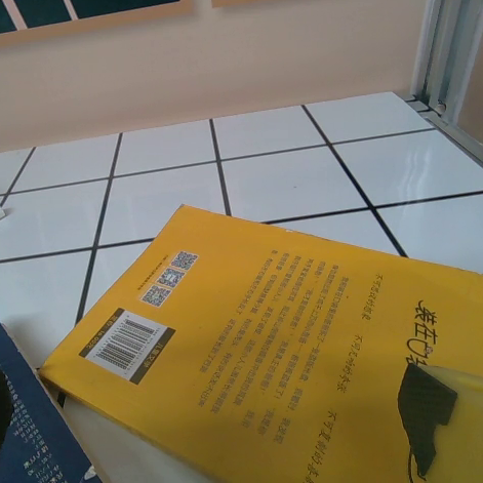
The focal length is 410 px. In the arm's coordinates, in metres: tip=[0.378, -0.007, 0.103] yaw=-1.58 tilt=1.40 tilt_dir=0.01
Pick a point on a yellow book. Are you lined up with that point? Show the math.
Yellow book: pixel (298, 340)
Where the gripper would land, going straight down: below the image
Error right in the image ~ 0.036 m
Error up in the image ~ 0.073 m
Image right, in the arm's axes = (cos(yaw), sin(yaw)) = (cos(-1.58), sin(-1.58)) = (-0.009, -1.000)
Image up, in the arm's axes = (-sin(yaw), cos(yaw)) = (1.000, -0.009)
Move = error right * image right + error up * image up = 0.036 * (-0.009, -1.000) + 0.073 * (1.000, -0.009) = (0.073, -0.037) m
New position = tip + move = (0.378, -0.007) + (0.073, -0.037) = (0.451, -0.044) m
Distance to move = sqrt(0.073**2 + (-0.037)**2) = 0.082 m
Lined up (within 0.02 m)? 0.082 >= 0.02, so no
